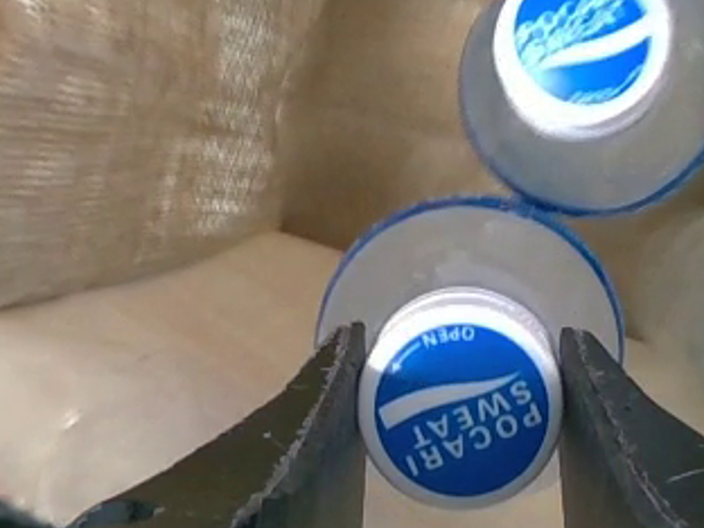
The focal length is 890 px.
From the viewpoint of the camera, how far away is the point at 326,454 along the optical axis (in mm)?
96

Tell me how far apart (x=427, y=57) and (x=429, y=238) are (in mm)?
212

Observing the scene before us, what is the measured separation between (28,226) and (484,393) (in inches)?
4.55

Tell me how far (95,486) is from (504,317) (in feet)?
0.307

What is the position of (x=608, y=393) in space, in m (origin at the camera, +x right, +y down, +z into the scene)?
(0.032, 0.016, 0.108)

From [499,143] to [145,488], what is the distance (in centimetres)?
12.3

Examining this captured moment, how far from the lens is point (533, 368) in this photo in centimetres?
12.1

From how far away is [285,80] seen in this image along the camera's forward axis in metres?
0.336

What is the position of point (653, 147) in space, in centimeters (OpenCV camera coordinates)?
(6.2, -2.4, 17.4)

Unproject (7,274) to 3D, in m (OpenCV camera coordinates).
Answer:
(-0.071, 0.002, 0.194)

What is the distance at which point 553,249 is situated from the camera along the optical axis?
0.161 meters

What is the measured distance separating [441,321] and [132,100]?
0.445 ft

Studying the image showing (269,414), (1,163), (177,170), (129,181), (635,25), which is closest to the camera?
(269,414)

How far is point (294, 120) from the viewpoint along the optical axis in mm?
357

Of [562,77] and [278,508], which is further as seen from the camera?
[562,77]

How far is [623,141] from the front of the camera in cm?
17.0

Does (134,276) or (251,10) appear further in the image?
(251,10)

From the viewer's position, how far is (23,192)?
18.9 centimetres

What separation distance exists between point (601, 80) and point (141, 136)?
0.451ft

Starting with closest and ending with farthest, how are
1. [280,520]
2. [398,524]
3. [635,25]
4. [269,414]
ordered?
1. [280,520]
2. [269,414]
3. [635,25]
4. [398,524]

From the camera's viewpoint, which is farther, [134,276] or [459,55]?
[459,55]

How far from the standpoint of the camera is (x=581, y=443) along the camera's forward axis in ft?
0.358

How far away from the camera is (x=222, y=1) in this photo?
0.278 m
